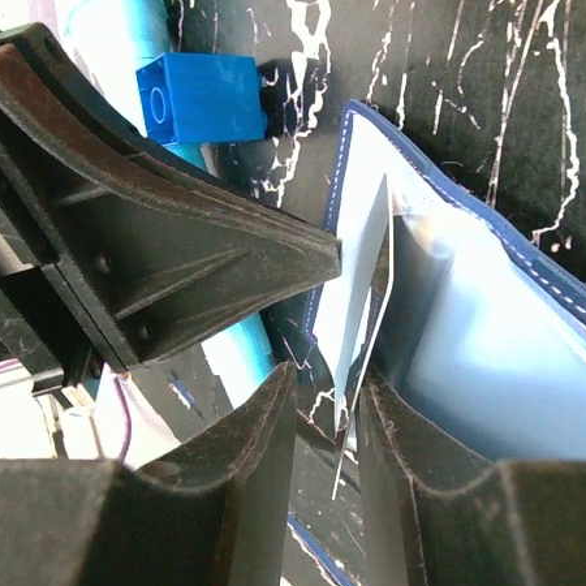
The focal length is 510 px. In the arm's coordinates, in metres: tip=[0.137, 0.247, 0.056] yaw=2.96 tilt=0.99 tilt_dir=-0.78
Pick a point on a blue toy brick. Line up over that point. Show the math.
Blue toy brick: at (201, 99)
Going straight down, the gripper lands at: (375, 356)
Offset right in the picture ~ -0.089 m
Offset up in the picture ~ 0.076 m
Picture right, in the arm's axes = (cos(yaw), sin(yaw)) = (cos(2.96), sin(2.96)) = (-0.984, 0.181)
Picture up, in the arm's axes = (-sin(yaw), cos(yaw)) = (-0.181, -0.984)
Move = offset right * picture right + offset up * picture up = -0.089 * (-0.984, 0.181) + 0.076 * (-0.181, -0.984) = (0.074, -0.091) m
New position = tip + move = (0.137, 0.247) + (0.074, -0.091) = (0.211, 0.156) m
Distance to move = sqrt(0.074**2 + (-0.091)**2) = 0.117 m
Lined up already (within 0.02 m)? 0.117 >= 0.02, so no
